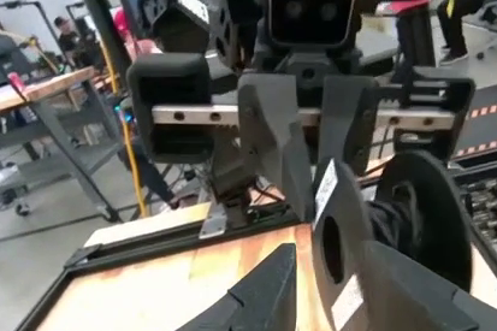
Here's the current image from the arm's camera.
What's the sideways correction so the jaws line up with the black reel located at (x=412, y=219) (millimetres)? Right: 27 mm.
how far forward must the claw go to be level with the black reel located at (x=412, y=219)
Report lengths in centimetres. Approx. 2.0 cm.
